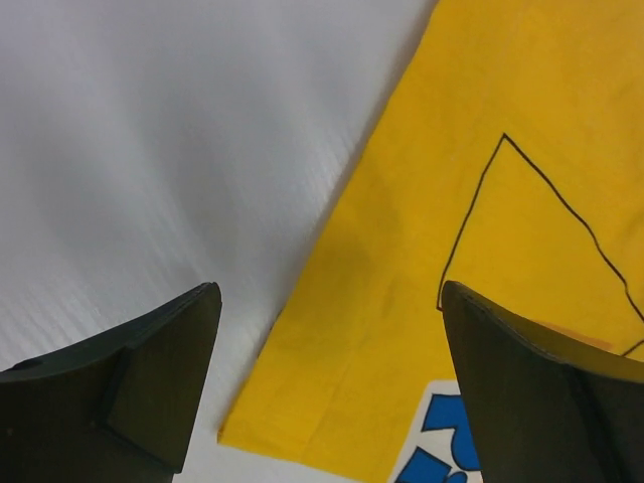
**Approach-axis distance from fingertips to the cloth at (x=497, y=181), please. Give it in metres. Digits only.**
0.064

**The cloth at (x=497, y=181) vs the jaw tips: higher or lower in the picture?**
higher

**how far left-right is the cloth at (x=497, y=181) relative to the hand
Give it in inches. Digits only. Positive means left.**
-3.2

